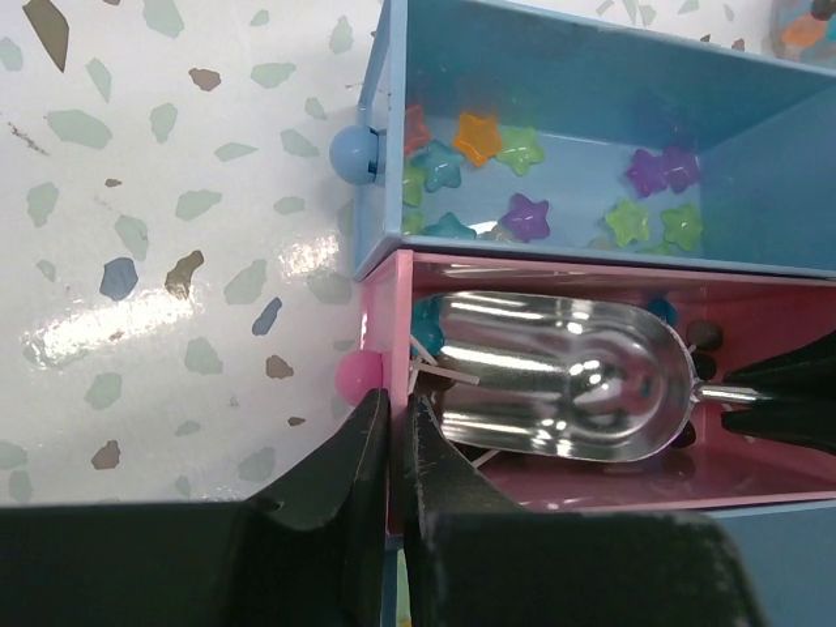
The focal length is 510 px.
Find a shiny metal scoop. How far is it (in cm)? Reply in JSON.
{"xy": [588, 379], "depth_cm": 17.9}
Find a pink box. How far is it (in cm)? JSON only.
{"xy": [771, 316], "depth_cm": 19.8}
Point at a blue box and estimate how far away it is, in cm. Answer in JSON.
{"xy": [602, 92], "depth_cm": 19.2}
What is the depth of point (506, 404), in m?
0.177
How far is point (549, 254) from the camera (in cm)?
14.2
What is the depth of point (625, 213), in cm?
22.7
